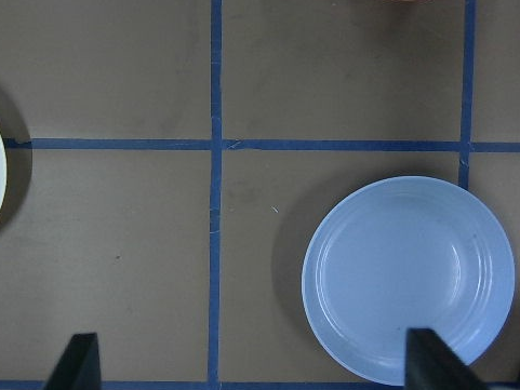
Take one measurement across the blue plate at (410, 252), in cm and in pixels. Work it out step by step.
Actual span ≈ 19.8 cm
Edges: (305, 310), (509, 245)
Span in the image = √((509 − 305)² + (310 − 245)²) = 214 px
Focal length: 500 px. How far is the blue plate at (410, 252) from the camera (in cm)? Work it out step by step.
Depth = focal length × actual span ÷ span in the image = 500 × 19.8 ÷ 214 = 46.3 cm
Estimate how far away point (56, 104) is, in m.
0.474
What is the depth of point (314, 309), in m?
0.477
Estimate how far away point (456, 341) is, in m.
0.483
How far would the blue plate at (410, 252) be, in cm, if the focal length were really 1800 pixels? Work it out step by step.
Depth = focal length × actual span ÷ span in the image = 1800 × 19.8 ÷ 214 = 166.5 cm
